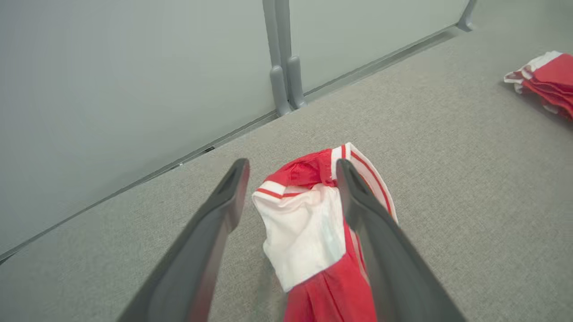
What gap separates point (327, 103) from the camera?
0.317m

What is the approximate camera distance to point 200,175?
0.256m

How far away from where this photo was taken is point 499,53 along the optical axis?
35.5 centimetres

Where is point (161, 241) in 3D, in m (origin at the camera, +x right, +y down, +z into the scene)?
(-0.127, 0.089, 0.221)

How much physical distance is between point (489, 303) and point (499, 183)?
0.127 metres

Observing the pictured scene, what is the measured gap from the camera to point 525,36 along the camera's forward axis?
379 millimetres

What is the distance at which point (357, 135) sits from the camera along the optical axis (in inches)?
11.12

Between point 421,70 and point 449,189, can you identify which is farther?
point 421,70

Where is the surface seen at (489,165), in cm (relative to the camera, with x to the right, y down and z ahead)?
(23.9, 1.4, 24.7)

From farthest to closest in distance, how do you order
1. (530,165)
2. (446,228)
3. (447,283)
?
1. (530,165)
2. (446,228)
3. (447,283)

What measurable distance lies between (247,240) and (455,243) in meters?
0.204

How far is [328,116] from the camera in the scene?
301 millimetres

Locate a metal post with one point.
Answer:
[282, 67]

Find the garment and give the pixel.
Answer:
(305, 232)

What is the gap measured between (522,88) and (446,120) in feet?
0.440

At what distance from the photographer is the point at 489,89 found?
1.021ft

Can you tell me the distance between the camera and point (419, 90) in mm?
322

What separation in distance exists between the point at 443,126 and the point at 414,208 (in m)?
0.130

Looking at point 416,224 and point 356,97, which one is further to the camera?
point 356,97
